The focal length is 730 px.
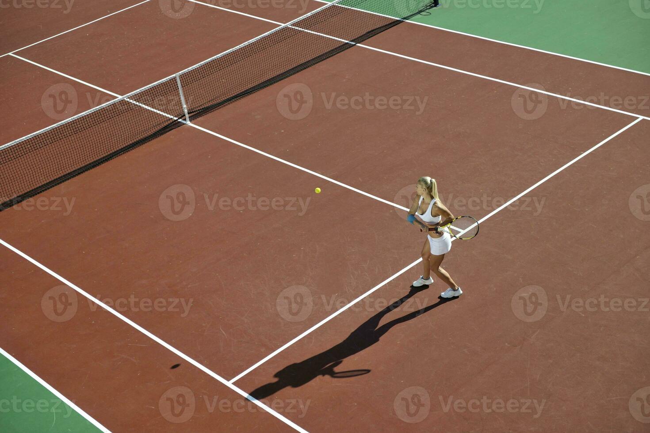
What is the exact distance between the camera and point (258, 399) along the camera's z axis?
9.66 m

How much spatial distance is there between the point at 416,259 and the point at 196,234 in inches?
155

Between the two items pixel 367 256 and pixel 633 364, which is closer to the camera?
pixel 633 364

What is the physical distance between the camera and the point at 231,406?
31.5 ft

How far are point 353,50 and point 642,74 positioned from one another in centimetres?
687

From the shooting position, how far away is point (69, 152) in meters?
15.7

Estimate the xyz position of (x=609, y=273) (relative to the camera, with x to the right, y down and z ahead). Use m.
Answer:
(4.33, 0.86, 11.06)

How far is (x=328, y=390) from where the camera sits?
9664mm

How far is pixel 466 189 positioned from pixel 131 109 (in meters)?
8.29

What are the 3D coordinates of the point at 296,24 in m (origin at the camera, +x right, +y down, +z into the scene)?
(-0.79, -5.34, 20.23)

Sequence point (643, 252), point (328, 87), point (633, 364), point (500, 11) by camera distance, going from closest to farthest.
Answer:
1. point (633, 364)
2. point (643, 252)
3. point (328, 87)
4. point (500, 11)

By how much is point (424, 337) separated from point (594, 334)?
2325 mm

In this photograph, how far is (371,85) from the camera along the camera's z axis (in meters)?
16.9

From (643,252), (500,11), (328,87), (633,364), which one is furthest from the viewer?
(500,11)

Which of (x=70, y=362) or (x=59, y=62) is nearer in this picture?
(x=70, y=362)

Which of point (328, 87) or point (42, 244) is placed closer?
point (42, 244)

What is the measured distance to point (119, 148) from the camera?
15.7 metres

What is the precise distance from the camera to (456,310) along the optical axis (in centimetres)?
1073

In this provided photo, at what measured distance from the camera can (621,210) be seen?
40.6 ft

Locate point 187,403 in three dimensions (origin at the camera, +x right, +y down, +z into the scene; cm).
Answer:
(-183, 249, 970)

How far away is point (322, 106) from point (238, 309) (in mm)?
6593

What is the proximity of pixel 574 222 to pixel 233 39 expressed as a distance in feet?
37.4

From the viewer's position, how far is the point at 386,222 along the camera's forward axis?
41.6 feet
